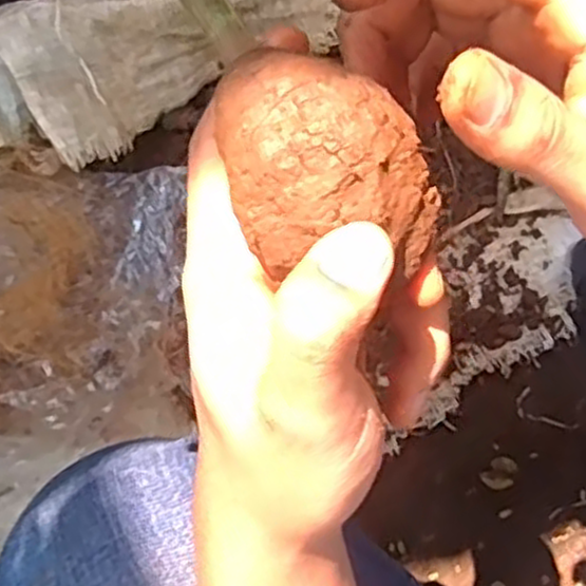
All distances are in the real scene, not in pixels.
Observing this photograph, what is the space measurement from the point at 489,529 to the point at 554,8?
63.1 centimetres

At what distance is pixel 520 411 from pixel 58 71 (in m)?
0.494

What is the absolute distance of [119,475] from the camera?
33.3 cm

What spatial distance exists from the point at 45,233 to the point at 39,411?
0.152 meters

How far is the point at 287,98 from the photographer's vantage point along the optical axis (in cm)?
19.7

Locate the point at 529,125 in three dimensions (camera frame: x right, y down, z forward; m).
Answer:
(0.056, -0.040, 0.180)

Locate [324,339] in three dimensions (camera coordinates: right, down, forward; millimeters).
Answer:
(8, 10, 182)

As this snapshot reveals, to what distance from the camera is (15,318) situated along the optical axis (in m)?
0.669

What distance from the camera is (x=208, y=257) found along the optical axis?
22.8 centimetres

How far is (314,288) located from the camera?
187 mm

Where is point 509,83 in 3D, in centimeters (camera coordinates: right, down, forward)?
(5.1, -4.9, 17.9)

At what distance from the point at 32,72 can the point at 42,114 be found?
34 mm

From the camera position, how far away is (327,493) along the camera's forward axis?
21.1 centimetres

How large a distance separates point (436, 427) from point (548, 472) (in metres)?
0.115

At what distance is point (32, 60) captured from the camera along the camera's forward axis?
62.1 cm

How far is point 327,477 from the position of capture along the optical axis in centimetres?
20.8

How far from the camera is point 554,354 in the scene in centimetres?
71.4
